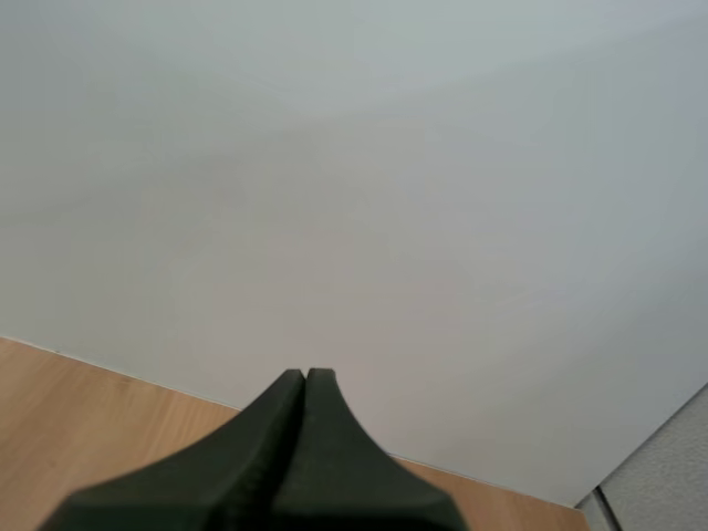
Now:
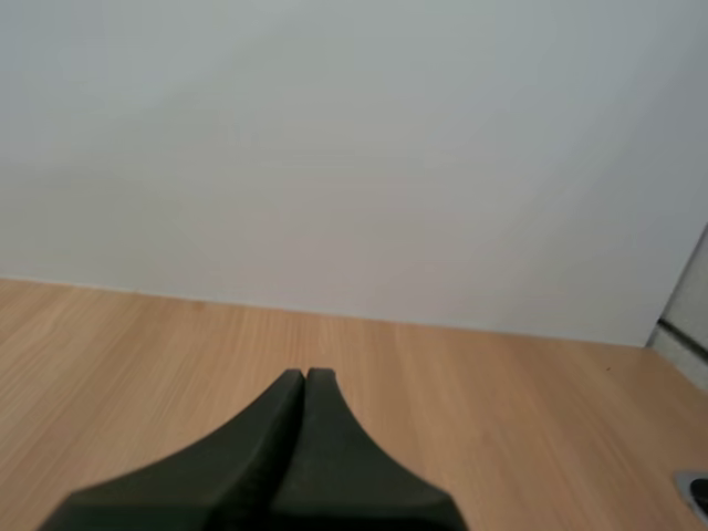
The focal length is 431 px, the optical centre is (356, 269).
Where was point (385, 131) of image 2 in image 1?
[399, 254]
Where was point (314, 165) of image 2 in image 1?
[312, 269]
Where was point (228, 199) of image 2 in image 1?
[210, 280]
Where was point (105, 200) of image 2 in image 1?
[76, 250]
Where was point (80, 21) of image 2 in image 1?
[72, 68]
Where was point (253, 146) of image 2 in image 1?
[248, 237]
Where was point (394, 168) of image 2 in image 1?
[399, 292]
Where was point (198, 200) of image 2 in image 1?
[177, 273]
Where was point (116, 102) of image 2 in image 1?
[102, 159]
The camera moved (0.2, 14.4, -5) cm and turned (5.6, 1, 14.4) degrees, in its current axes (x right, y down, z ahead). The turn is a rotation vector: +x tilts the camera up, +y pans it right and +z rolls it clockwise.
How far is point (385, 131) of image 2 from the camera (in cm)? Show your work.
Match in image 1: (399, 254)
Lens distortion: small
Corrected for the turn = (399, 254) rotated by (-5.6, -1, -14.4) degrees = (392, 286)
Shift in y = 286 - 131 = 155 px
Pixels from centre = 286 - 269 = 17 px
Depth = (focal length · move down - pixels from centre · move ahead) / shift = (431 · 14.4 - 17 · (-5)) / 155 = (6206.4 - (-85)) / 155 = 6291.4 / 155 = 40.6 cm
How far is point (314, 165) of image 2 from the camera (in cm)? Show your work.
Match in image 1: (312, 269)
Lens distortion: small
Corrected for the turn = (312, 269) rotated by (-5.6, -1, -14.4) degrees = (311, 323)
Shift in y = 323 - 165 = 158 px
Pixels from centre = 323 - 269 = 54 px
Depth = (focal length · move down - pixels from centre · move ahead) / shift = (431 · 14.4 - 54 · (-5)) / 158 = (6206.4 - (-270)) / 158 = 6476.4 / 158 = 41.0 cm
